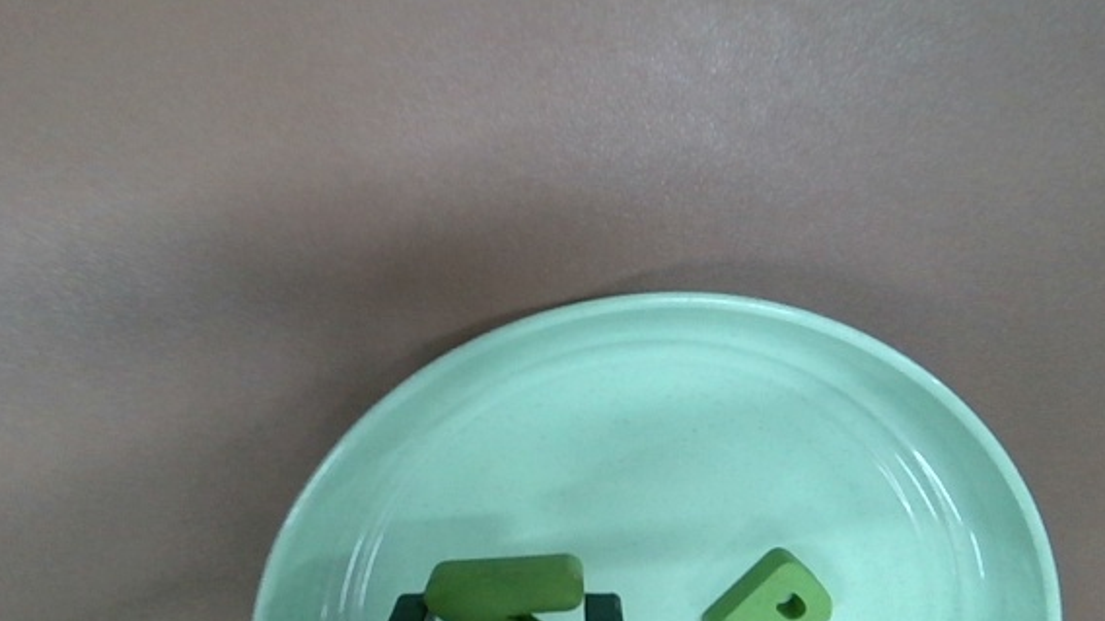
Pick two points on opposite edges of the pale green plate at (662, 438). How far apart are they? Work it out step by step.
Real span ≈ 17.8 cm
Edges: (310, 483), (1057, 586)
Apparent span = √((1057 − 310)² + (586 − 483)²) = 754 px
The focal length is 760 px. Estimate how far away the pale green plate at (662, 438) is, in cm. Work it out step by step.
Depth = focal length × real span ÷ apparent span = 760 × 17.8 ÷ 754 = 17.9 cm
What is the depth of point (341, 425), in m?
0.194
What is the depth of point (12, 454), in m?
0.193
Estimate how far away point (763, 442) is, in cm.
19.2
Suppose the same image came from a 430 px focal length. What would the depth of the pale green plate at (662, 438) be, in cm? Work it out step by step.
Depth = focal length × real span ÷ apparent span = 430 × 17.8 ÷ 754 = 10.2 cm
